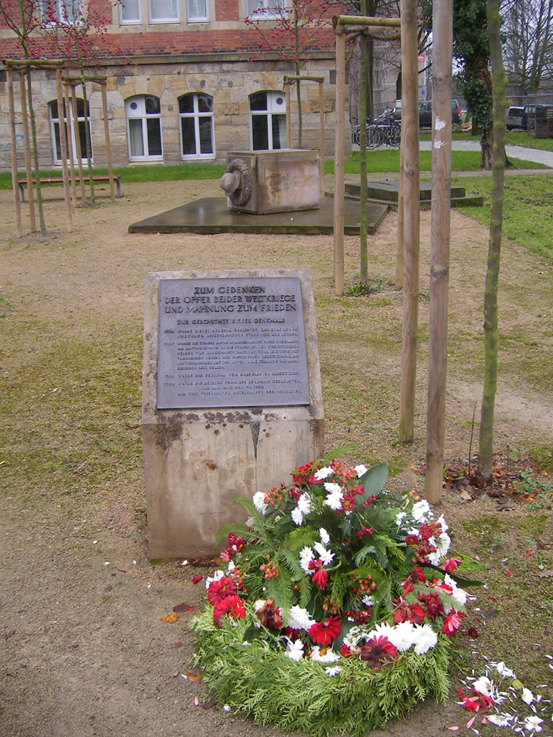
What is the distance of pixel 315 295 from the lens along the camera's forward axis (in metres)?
7.68

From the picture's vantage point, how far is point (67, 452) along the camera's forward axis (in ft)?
14.7

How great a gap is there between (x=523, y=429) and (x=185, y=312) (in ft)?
7.36

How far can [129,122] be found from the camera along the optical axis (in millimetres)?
22654

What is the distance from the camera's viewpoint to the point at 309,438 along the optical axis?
328 centimetres

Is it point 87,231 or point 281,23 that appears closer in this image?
point 87,231

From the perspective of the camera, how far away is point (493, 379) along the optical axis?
12.4 ft

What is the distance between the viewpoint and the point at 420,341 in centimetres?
623

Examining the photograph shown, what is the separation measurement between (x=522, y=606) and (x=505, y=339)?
358 cm

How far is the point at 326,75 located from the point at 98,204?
1007 centimetres

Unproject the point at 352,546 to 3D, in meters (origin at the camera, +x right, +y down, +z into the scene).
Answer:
(0.28, 0.65, 2.78)

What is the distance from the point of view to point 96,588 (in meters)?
3.22

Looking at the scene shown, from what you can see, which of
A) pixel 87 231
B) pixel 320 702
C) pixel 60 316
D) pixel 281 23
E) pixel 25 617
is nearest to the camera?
pixel 320 702

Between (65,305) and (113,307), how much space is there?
53 centimetres

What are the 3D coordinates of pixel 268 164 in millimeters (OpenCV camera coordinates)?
(-120, -3066, 11452)

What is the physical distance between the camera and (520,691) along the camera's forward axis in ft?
8.28

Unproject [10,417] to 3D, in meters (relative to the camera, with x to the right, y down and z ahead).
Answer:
(-1.73, 0.32, 4.96)

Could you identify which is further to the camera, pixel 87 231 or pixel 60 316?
pixel 87 231

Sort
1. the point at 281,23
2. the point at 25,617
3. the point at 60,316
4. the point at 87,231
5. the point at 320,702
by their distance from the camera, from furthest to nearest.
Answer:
the point at 281,23, the point at 87,231, the point at 60,316, the point at 25,617, the point at 320,702

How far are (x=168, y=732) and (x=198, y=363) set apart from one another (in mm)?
1510

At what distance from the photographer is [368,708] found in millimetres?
2423

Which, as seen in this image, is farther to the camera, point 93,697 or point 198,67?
point 198,67

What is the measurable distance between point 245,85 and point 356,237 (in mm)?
13527
